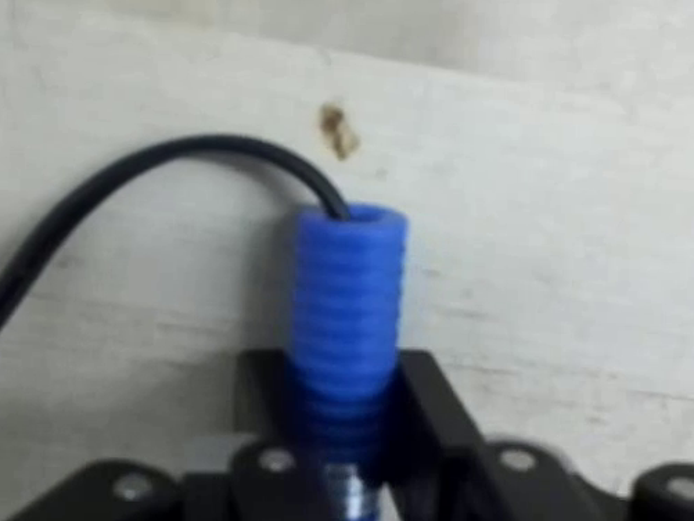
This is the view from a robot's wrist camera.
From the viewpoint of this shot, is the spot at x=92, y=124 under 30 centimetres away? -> Yes
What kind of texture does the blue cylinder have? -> It has raised ridges running around it in rings.
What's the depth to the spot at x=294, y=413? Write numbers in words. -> Fifteen centimetres
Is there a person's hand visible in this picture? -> No, there isn't.
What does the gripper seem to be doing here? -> It seems to be gripping or closing in on a blue cylindrical object with a black cable coming out of it.
